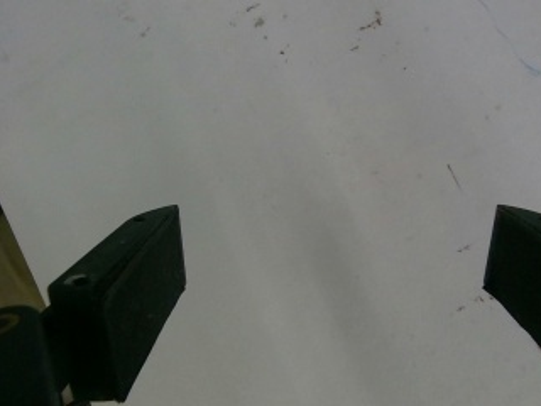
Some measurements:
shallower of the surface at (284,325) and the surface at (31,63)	the surface at (284,325)
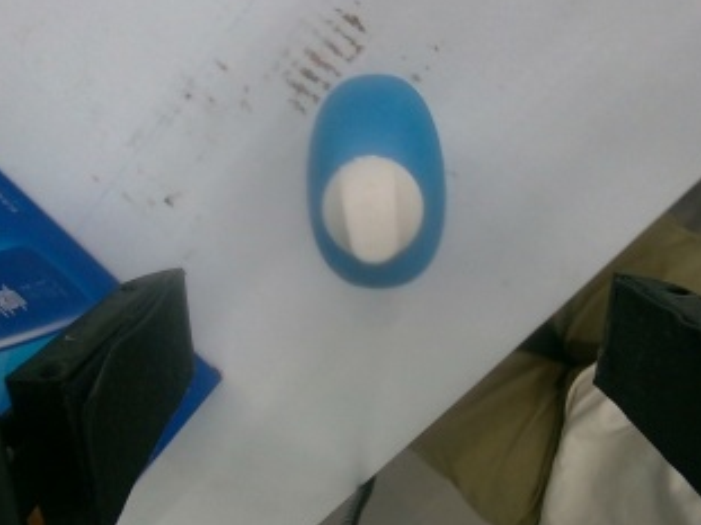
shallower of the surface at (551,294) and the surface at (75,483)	the surface at (75,483)
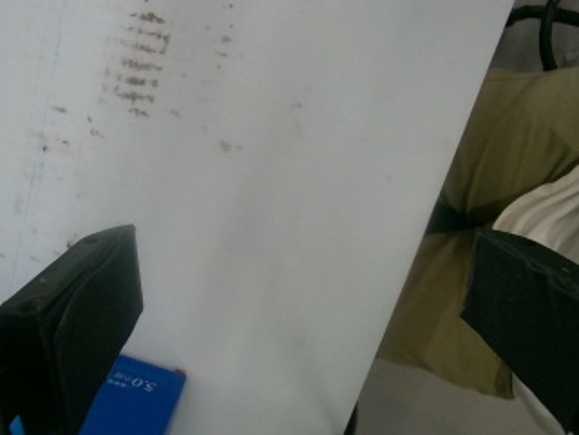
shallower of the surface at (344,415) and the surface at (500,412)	the surface at (344,415)
